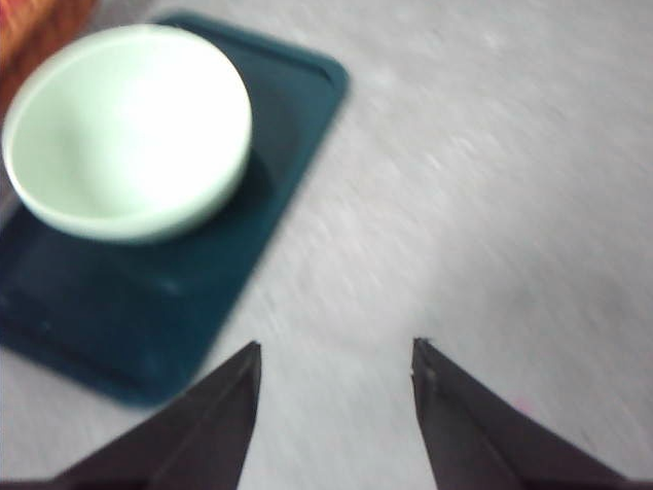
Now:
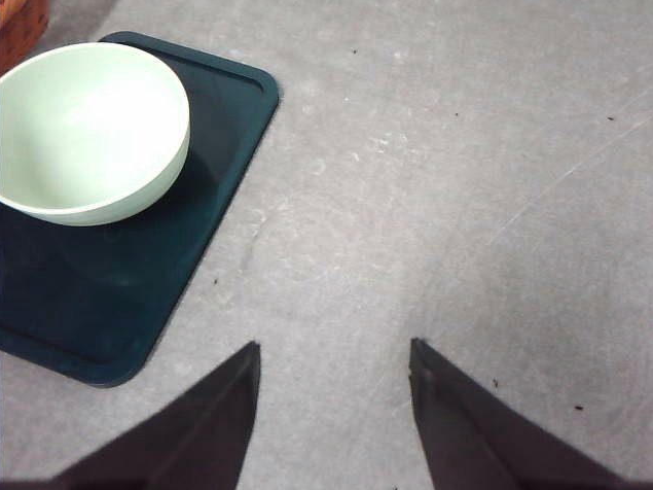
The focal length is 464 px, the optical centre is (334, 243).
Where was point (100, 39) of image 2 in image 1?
[153, 18]
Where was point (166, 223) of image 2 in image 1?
[217, 231]
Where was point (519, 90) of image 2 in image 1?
[636, 82]
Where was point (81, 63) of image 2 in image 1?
[133, 49]
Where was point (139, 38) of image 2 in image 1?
[196, 17]
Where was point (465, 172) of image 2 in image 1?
[564, 183]
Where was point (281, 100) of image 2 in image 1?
[351, 92]
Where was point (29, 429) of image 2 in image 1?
[67, 452]
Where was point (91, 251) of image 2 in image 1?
[138, 258]
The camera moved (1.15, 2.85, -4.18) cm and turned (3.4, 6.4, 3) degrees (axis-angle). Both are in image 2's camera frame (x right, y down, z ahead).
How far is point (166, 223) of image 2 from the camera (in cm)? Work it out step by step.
In image 1: (217, 231)
Lens distortion: small
Corrected for the turn = (217, 231) rotated by (-3.4, -6.4, -3) degrees = (160, 266)
Shift in y = 266 - 223 = 43 px
Pixels from centre = 266 - 243 = 23 px
Depth = (focal length * move down - pixels from centre * move ahead) / shift = (464 * 2.85 - 23 * (-4.18)) / 43 = (1322.4 - (-96.14)) / 43 = 1418.54 / 43 = 33.0 cm
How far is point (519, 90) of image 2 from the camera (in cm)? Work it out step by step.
In image 1: (636, 82)
Lens distortion: small
Corrected for the turn = (636, 82) rotated by (-3.4, -6.4, -3) degrees = (555, 108)
Shift in x = 555 - 519 = 36 px
Pixels from centre = 555 - 334 = 221 px
Depth = (focal length * move right - pixels from centre * move ahead) / shift = (464 * 1.15 - 221 * (-4.18)) / 36 = (533.6 - (-923.78)) / 36 = 1457.38 / 36 = 40.5 cm
